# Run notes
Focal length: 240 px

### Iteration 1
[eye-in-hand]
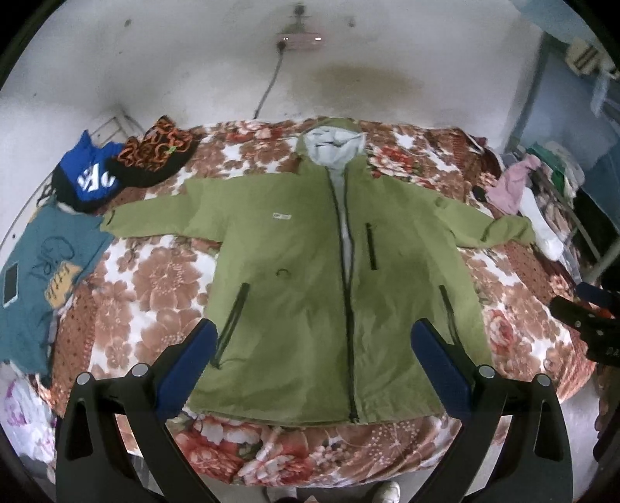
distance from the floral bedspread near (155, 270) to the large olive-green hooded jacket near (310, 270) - 42 centimeters

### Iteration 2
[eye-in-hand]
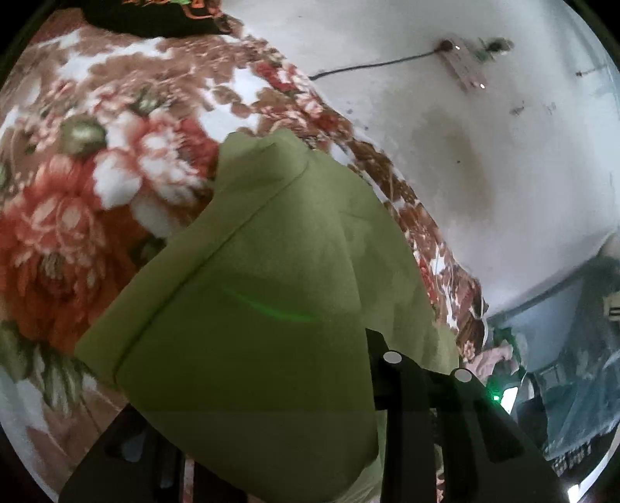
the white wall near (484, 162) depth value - 57 centimeters
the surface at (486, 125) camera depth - 49 centimeters
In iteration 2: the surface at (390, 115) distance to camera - 56 centimeters
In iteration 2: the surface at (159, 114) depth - 19 centimeters
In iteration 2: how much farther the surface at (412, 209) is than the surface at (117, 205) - 51 centimeters
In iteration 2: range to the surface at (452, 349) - 49 centimeters
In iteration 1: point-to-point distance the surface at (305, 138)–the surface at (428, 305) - 69 centimeters
